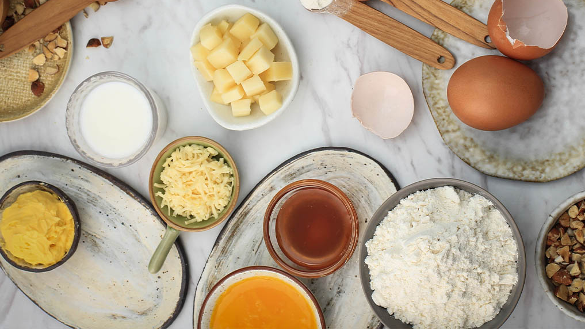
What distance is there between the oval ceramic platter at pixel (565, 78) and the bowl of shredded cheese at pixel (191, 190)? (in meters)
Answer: About 0.243 m, straight-line.
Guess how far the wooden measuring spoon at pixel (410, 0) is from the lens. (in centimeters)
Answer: Looks like 47.0 cm.
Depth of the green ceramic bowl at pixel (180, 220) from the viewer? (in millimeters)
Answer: Depth: 465 mm.
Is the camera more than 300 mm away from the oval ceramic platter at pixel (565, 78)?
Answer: Yes
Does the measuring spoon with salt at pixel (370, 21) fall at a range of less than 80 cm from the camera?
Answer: Yes
